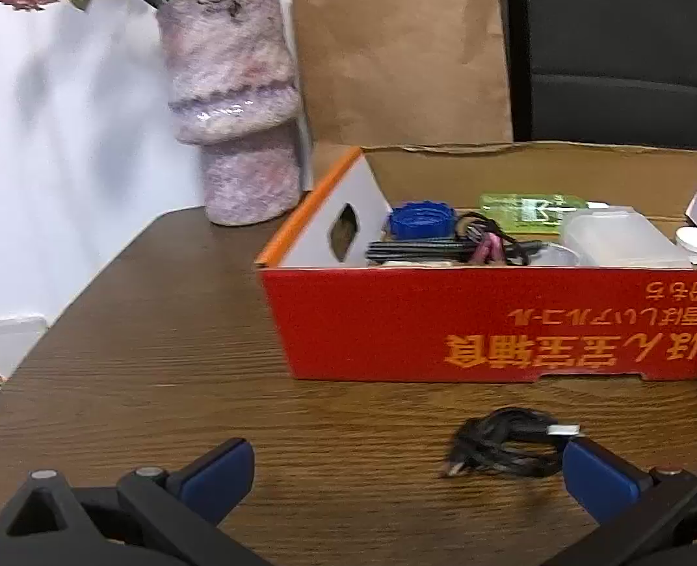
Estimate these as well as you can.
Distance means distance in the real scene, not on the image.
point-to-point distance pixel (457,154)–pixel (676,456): 301 mm
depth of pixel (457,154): 399 mm
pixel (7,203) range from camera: 647 mm
